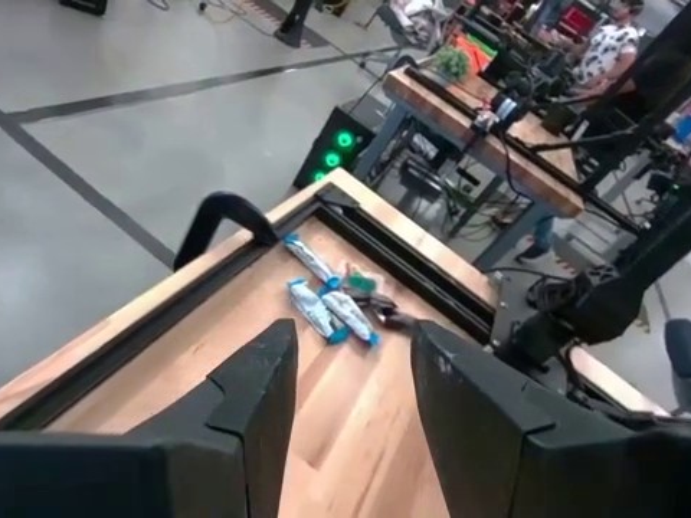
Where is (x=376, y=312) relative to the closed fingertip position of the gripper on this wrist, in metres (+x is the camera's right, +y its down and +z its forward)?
(0.035, 0.048, 0.485)

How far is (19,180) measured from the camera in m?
1.590

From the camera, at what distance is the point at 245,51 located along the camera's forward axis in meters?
3.570

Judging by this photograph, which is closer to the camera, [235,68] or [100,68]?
[100,68]

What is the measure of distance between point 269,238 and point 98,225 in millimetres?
1346

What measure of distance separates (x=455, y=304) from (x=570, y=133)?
6.229 feet

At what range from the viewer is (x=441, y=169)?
9.251 ft

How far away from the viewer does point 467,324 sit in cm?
67.5

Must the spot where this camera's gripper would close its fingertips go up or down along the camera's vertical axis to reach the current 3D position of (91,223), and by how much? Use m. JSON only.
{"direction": "up", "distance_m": 0.147}

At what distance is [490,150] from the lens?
5.102 ft

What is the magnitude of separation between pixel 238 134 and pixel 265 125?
284mm

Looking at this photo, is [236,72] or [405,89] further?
[236,72]

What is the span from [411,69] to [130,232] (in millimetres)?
1192

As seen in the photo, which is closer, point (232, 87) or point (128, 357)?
point (128, 357)

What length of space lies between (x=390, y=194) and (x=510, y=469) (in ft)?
8.938

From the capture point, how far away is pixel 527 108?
4.885 feet

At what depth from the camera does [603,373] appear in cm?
76.8

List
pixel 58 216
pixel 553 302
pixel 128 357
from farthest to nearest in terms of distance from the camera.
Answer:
pixel 58 216 > pixel 553 302 > pixel 128 357

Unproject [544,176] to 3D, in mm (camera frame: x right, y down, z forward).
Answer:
(659, -274, 1586)

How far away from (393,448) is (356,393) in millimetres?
65

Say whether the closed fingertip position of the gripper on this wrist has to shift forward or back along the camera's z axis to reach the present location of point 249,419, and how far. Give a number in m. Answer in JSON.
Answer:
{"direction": "back", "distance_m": 0.049}

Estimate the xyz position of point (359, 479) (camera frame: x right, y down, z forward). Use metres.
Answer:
(0.012, 0.199, 0.418)

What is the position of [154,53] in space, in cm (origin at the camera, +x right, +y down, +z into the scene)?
(-117.6, -126.4, 279.4)

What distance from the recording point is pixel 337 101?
3.761m

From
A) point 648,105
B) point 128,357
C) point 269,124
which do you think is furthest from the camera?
point 269,124

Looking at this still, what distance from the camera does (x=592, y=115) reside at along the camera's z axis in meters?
2.265

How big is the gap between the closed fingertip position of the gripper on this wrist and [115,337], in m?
0.333
